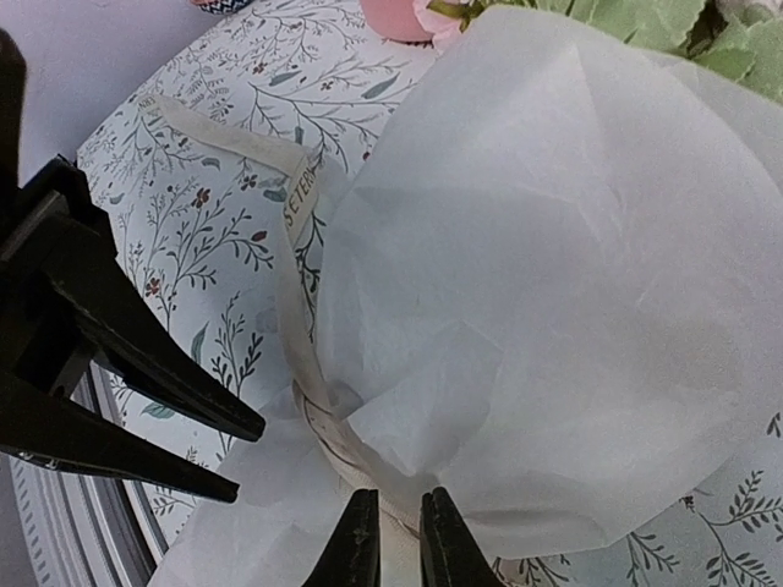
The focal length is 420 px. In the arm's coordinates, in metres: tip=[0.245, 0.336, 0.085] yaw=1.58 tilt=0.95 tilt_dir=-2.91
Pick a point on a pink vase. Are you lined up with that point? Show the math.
Pink vase: pixel (389, 17)
Where the gripper would land if it went straight down: (452, 495)
Error right in the picture: about -0.012 m
Error up in the picture: about 0.318 m
Picture right, in the arm's axes = (cos(yaw), sin(yaw)) = (cos(1.58), sin(1.58)) = (-0.009, 1.000)
Picture up, in the arm's axes = (-sin(yaw), cos(yaw)) = (-1.000, -0.009)
Move = error right * picture right + error up * picture up = -0.012 * (-0.009, 1.000) + 0.318 * (-1.000, -0.009) = (-0.318, -0.015) m
Target = tip + move = (0.245, 0.336) + (-0.318, -0.015) = (-0.073, 0.321) m
Distance to move = sqrt((-0.318)^2 + (-0.015)^2) = 0.318 m
Lined up (within 0.02 m)? 0.318 >= 0.02, so no
